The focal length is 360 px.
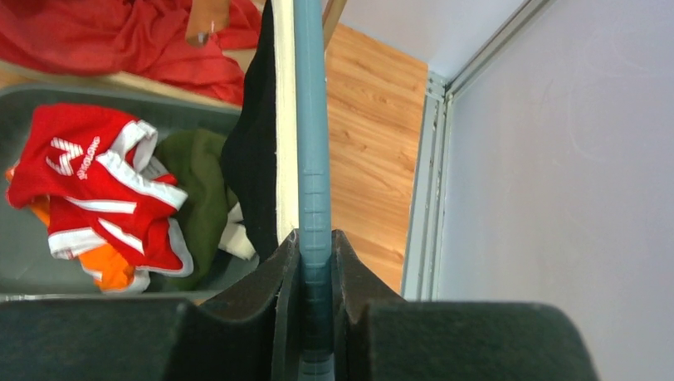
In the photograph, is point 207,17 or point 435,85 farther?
point 435,85

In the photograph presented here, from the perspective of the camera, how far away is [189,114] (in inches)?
19.20

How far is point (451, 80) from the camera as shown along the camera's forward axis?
81.6 centimetres

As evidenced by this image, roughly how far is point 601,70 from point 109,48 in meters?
0.639

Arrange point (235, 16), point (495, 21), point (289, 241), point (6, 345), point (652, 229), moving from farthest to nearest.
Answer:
point (495, 21)
point (235, 16)
point (652, 229)
point (289, 241)
point (6, 345)

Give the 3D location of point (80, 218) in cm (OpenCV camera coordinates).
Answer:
(-28.0, 3.1, 38.4)

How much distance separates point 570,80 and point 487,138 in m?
0.163

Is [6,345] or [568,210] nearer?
[6,345]

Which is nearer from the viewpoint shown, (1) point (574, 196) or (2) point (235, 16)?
(1) point (574, 196)

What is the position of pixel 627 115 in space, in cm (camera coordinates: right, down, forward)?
(32.1, -8.2, 39.4)

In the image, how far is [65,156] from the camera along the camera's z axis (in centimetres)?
36.8

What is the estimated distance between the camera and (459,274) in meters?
0.575

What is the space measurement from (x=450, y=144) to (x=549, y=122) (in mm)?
253

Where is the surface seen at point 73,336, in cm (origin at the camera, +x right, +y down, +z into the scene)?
(-2.4, 1.3, 3.2)

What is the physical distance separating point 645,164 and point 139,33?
647 millimetres

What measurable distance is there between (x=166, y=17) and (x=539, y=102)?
22.68 inches

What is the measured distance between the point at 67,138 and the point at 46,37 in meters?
0.143

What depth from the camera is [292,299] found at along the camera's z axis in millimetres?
92

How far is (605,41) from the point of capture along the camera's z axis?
0.461 metres

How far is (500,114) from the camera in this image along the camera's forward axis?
0.623m

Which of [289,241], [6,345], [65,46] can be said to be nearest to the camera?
[6,345]

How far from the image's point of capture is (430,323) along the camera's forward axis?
0.033 metres

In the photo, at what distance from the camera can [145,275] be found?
401 millimetres
